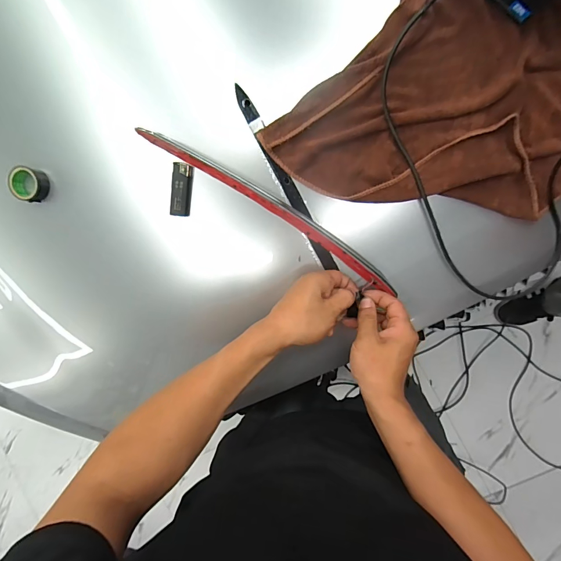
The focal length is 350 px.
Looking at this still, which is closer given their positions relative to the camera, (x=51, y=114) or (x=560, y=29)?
(x=560, y=29)

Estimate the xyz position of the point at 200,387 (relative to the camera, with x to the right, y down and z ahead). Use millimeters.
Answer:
(-85, 114, 376)

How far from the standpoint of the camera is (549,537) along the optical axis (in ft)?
4.393

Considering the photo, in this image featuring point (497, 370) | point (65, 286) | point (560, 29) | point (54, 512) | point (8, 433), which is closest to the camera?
point (54, 512)

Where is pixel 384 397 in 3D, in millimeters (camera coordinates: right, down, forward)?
(116, 130, 394)

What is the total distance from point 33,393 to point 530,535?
6.184 ft

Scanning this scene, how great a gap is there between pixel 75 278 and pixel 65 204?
16.32 inches

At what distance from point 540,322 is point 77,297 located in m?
2.169

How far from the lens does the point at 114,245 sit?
1.895 m

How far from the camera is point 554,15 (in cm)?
41.2

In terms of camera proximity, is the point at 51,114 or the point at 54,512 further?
the point at 51,114

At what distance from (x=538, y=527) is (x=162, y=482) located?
165.0 centimetres

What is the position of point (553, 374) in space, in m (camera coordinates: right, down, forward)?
(1.028, 0.355, 1.331)

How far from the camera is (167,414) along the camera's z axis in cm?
36.0

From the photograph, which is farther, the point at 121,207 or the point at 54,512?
the point at 121,207

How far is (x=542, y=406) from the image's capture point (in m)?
1.337

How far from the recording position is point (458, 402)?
53.68 inches

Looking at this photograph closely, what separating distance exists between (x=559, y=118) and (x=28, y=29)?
2.144 m

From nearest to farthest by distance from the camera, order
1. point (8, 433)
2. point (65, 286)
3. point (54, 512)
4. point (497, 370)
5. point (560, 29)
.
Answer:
point (54, 512) → point (560, 29) → point (497, 370) → point (8, 433) → point (65, 286)

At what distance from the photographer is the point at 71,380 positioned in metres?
1.264

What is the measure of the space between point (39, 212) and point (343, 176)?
5.604 ft

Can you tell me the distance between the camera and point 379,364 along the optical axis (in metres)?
0.408

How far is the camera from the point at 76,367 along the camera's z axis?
128.6cm
